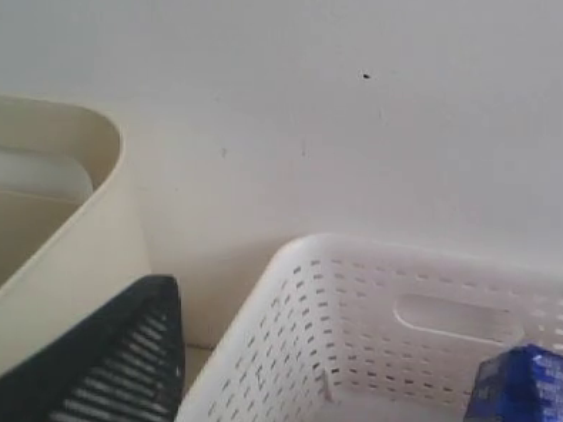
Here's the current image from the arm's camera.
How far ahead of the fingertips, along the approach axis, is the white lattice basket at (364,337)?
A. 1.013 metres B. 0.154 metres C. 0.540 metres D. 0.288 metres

B. 0.154 metres

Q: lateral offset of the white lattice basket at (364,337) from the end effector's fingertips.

left by 0.010 metres

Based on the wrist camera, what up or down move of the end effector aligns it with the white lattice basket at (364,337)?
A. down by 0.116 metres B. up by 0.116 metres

A. down by 0.116 metres

